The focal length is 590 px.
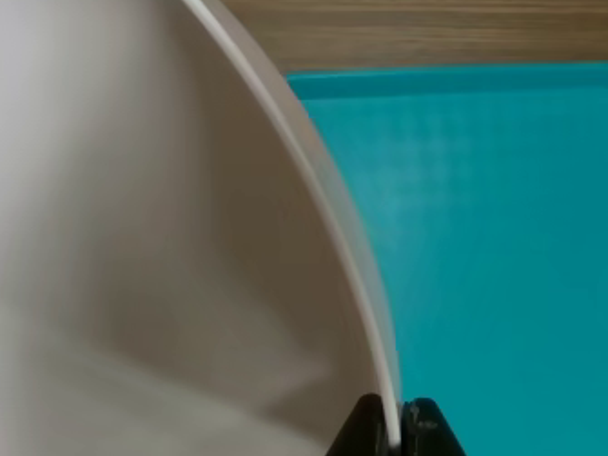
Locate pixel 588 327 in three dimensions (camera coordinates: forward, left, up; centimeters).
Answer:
(37.6, -19.3, -6.8)

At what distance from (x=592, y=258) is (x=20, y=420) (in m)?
0.347

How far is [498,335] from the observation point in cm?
37.1

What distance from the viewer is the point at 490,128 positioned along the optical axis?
1.234 feet

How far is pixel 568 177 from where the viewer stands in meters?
0.379

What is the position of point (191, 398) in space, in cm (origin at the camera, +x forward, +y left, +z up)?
(13.7, 2.4, -3.8)

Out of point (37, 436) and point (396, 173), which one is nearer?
point (37, 436)

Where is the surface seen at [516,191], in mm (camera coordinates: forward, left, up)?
(376, -141, 24)

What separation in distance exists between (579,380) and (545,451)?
0.052m

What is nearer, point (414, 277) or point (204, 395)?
point (204, 395)

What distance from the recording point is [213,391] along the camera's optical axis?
13.4 cm

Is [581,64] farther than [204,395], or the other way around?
[581,64]

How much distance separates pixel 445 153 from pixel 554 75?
0.091 m

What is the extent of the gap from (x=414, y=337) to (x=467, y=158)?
0.393 feet

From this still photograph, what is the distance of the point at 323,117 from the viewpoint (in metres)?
0.369

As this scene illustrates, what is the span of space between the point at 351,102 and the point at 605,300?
0.714ft

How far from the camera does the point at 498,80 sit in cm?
37.0

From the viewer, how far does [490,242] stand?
0.373 meters

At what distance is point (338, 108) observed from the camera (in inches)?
14.56

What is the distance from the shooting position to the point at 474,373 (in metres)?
0.370

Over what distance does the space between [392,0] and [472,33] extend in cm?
5.8
